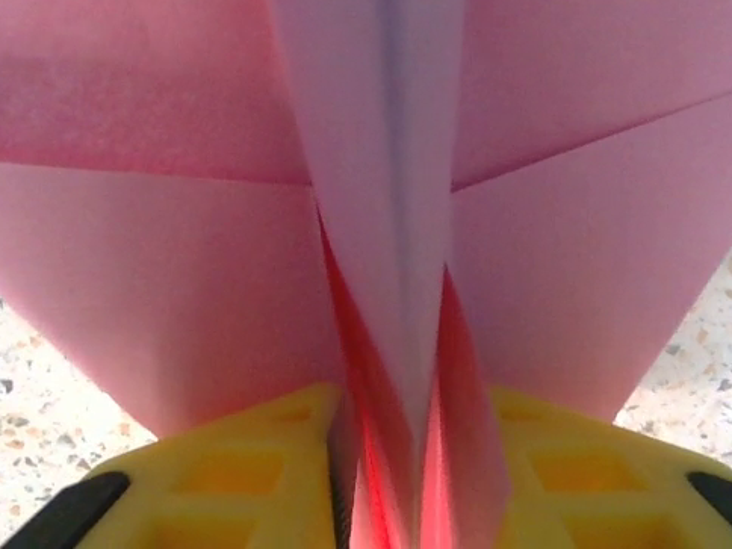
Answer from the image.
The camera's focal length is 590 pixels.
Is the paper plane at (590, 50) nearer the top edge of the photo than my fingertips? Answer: Yes
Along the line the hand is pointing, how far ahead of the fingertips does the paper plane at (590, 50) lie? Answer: 0.6 in
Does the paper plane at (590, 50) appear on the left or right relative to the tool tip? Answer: Right
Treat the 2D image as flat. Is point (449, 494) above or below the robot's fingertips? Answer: Below
